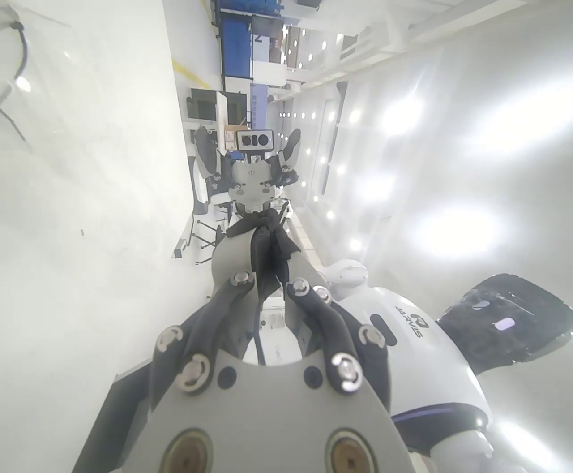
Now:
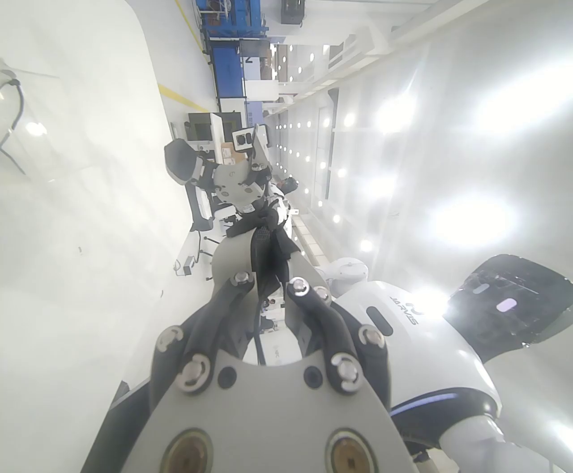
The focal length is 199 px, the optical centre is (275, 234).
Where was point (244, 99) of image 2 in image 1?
[250, 81]
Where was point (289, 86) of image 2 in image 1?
[298, 73]
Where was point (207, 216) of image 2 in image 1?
[203, 199]
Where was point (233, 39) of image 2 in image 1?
[245, 13]
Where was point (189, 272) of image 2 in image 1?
[179, 255]
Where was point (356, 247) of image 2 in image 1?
[346, 245]
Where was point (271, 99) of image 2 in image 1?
[277, 84]
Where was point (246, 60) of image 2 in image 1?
[256, 38]
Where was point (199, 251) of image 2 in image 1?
[191, 234]
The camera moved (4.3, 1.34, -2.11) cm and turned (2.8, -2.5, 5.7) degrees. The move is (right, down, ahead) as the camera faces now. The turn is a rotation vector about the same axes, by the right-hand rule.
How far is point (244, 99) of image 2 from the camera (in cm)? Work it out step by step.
Match in image 1: (250, 81)
Lens distortion: small
Without the rotation = (250, 81) rotated by (-2.8, 2.5, -5.7) degrees = (246, 99)
Parallax in x = 246 - 244 = 2 px, too small to triangulate
Depth ≈ 582.9 cm
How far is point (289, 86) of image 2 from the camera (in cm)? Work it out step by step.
Match in image 1: (298, 73)
Lens distortion: small
Without the rotation = (298, 73) rotated by (-2.8, 2.5, -5.7) degrees = (291, 86)
Parallax in x = 291 - 289 = 2 px, too small to triangulate
Depth ≈ 613.8 cm
